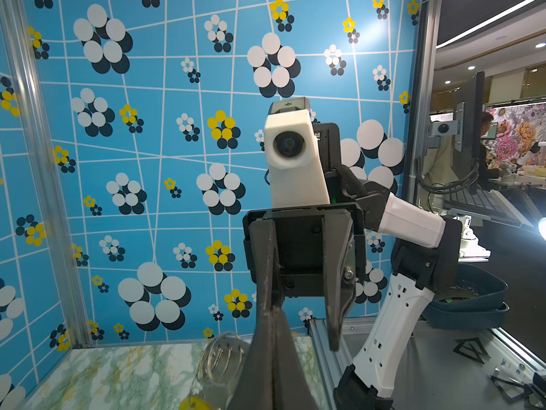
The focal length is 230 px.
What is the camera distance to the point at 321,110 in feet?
2.023

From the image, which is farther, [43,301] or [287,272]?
[43,301]

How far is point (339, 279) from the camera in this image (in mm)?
131

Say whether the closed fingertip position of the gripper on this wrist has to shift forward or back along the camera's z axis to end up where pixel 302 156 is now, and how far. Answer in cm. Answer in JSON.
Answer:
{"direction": "forward", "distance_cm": 7.0}

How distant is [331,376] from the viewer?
2.004ft

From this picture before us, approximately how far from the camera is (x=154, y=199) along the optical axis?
65.1 centimetres

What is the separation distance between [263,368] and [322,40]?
68.2 centimetres

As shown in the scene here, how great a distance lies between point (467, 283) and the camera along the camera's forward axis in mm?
825

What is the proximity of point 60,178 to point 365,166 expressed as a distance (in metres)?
0.856

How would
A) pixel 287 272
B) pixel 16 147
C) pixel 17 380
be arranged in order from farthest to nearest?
pixel 17 380
pixel 16 147
pixel 287 272

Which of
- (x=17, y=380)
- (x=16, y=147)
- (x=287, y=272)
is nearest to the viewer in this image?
(x=287, y=272)

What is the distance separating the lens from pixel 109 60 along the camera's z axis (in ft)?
1.795

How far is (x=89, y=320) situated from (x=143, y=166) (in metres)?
0.503

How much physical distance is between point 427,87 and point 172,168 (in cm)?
71.5

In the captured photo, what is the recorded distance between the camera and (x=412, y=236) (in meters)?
0.365

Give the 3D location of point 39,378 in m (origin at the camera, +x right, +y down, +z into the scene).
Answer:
(-0.604, 0.415, 0.614)

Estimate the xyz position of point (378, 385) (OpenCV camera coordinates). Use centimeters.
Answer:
(18.3, 29.3, 42.1)

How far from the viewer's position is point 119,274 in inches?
27.73

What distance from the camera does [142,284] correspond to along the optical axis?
28.28 inches

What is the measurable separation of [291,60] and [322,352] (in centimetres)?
75.3

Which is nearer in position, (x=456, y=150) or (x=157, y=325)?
(x=456, y=150)

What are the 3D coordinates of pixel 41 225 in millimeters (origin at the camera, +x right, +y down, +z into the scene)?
(-611, 48, 599)

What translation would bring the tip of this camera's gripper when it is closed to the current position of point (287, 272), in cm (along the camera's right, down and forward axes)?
(1.4, 0.6, 9.4)

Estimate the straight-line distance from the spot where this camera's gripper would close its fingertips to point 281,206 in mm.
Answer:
114

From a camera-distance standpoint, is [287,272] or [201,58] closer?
[287,272]

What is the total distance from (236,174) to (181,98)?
0.236 metres

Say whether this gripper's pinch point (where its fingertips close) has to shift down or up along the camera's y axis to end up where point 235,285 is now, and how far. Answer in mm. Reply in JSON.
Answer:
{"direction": "down", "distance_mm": 189}
